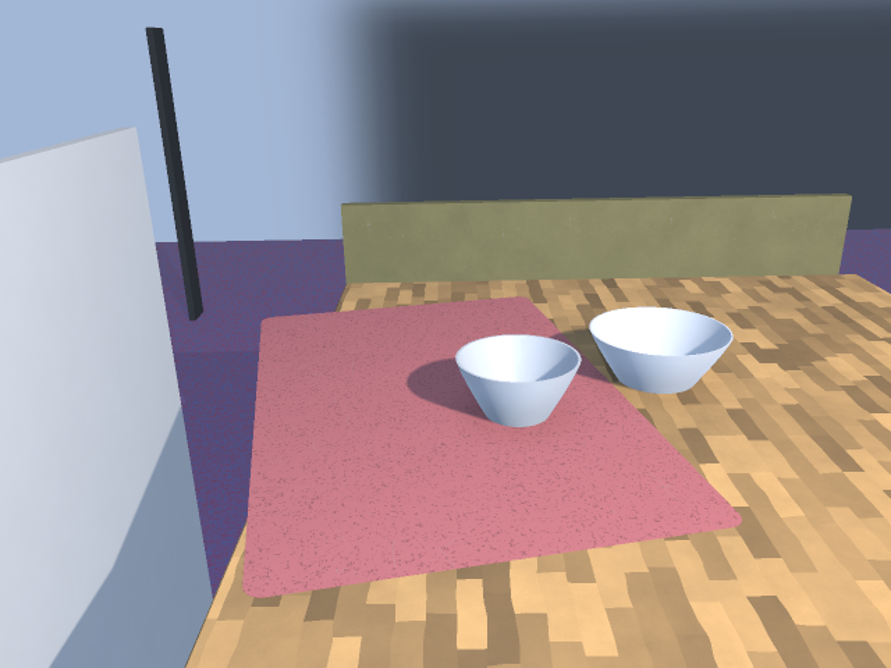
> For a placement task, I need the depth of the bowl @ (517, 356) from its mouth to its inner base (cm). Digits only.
5
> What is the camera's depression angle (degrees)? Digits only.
21
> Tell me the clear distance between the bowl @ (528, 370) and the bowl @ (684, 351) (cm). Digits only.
4
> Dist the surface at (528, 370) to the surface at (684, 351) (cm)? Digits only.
19
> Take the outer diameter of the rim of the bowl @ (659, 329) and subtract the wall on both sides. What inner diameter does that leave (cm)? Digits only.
14
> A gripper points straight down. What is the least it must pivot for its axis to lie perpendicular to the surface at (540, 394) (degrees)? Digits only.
66
